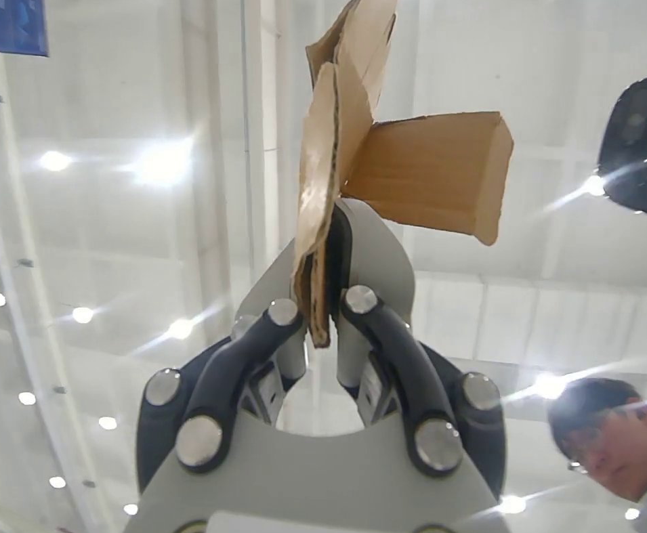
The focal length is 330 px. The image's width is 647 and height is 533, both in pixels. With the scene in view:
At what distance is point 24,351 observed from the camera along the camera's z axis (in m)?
4.55

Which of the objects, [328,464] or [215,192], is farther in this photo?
[215,192]

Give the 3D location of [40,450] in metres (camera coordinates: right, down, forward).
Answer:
(-4.584, 3.037, 5.240)

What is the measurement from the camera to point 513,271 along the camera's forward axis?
405.2cm

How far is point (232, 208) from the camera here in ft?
15.40

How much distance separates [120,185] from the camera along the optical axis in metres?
4.21

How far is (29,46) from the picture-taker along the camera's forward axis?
2360 mm

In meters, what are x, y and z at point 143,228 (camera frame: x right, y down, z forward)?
(-2.493, -0.524, 4.462)

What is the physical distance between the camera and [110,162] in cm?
407.6

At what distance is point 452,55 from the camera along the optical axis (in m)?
3.50

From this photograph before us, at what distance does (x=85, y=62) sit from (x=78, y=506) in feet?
23.27

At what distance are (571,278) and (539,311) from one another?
0.53 metres

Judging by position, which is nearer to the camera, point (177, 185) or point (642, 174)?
point (642, 174)

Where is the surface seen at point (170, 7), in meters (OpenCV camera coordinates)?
(-1.846, -3.140, 3.437)

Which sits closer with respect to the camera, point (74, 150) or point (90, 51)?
point (90, 51)

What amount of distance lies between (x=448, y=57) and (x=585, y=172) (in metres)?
2.04

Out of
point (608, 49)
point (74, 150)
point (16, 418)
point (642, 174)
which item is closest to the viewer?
point (642, 174)

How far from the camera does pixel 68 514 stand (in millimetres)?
5757

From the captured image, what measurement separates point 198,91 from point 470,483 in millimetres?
4902

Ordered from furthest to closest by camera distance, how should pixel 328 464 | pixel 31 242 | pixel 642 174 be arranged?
pixel 31 242
pixel 642 174
pixel 328 464

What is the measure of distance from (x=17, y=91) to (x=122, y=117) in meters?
1.42

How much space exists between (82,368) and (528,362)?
651.1 cm

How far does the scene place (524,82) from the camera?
11.283 feet
